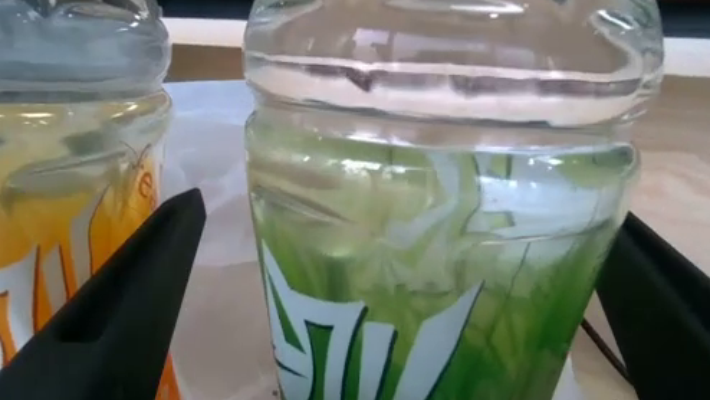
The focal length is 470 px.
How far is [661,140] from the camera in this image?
34.9cm

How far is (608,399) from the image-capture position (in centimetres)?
26.8

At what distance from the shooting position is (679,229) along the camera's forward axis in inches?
14.16

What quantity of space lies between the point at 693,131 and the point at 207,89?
33.2 cm

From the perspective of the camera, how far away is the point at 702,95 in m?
0.33

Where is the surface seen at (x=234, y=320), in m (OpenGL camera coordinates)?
(-0.065, -0.066, -0.257)

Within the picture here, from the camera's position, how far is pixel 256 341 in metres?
0.25

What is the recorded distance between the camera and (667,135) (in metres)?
0.35

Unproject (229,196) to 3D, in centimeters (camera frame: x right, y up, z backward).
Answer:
(-6.5, 0.2, -24.9)

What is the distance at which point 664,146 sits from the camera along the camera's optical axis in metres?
0.35

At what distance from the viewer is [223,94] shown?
9.12 inches

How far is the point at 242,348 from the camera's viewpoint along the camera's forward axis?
24.7cm

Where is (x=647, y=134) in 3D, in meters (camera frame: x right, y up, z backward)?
(0.218, 0.048, -0.351)
